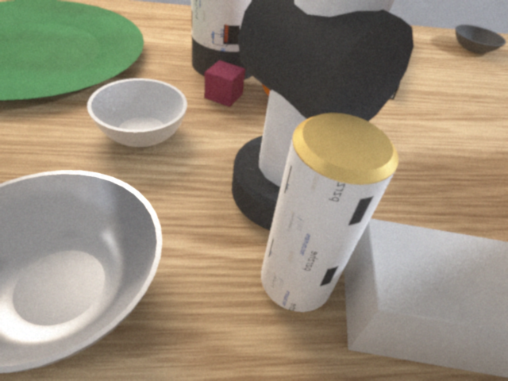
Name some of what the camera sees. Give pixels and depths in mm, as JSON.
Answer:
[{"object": "bowl", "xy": [137, 111], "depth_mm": 389}]

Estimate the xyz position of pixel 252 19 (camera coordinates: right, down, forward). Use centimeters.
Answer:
(-0.1, -10.8, 23.3)

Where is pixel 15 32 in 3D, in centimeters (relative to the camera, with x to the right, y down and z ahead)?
(-31.6, -21.0, 48.7)

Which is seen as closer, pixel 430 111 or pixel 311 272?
pixel 311 272

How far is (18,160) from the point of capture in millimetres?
330

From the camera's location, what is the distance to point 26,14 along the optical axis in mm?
515

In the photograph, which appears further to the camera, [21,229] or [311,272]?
[21,229]

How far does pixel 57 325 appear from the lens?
230 millimetres

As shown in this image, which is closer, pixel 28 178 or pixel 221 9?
pixel 28 178

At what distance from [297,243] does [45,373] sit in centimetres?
16.5

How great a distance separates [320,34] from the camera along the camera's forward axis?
20.2 centimetres

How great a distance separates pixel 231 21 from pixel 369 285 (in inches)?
12.86

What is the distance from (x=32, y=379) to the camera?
211 millimetres

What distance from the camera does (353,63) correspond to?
20.0 cm

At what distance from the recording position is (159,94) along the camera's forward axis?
38.7cm

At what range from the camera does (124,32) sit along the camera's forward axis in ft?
1.649

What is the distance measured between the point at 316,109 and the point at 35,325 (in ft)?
0.711

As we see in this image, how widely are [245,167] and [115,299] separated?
139mm
